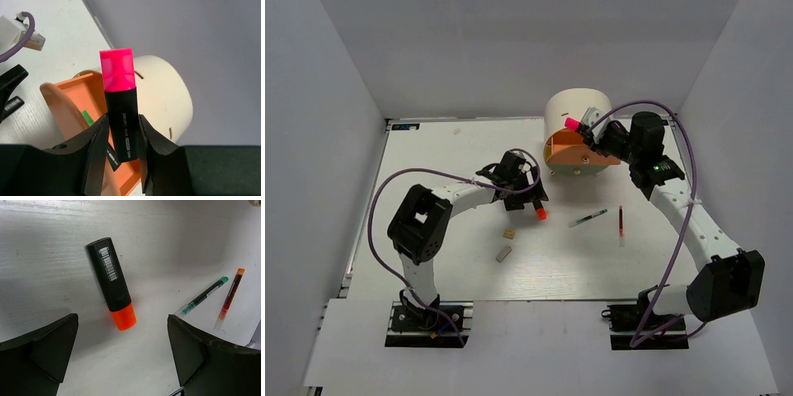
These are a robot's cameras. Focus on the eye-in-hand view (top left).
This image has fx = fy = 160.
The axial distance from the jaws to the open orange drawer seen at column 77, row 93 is 0.092 m.
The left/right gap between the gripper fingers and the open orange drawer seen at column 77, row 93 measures 0.081 m left.
